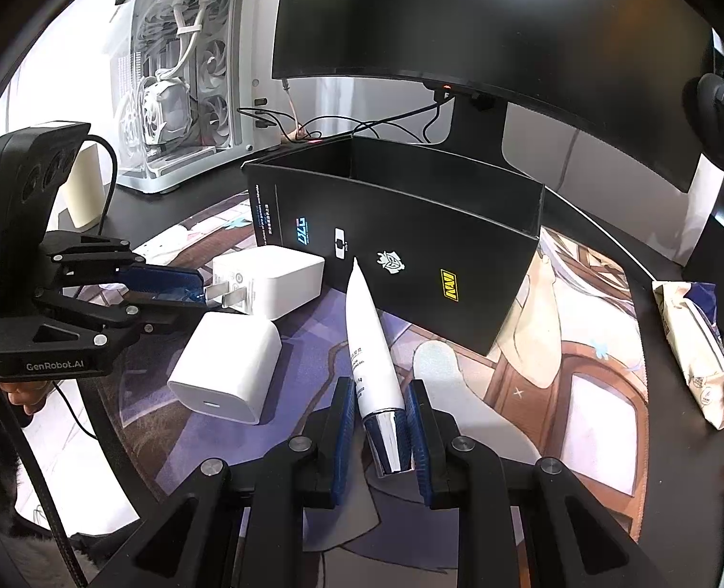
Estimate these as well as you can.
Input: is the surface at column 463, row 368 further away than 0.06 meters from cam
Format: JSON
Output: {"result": true}
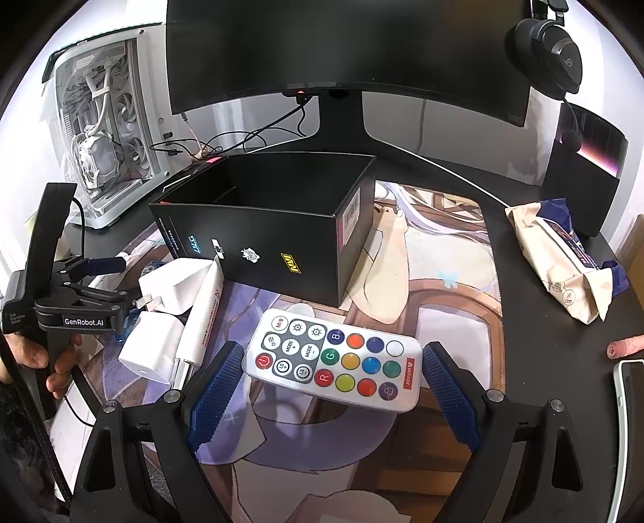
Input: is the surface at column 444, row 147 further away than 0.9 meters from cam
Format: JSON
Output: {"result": false}
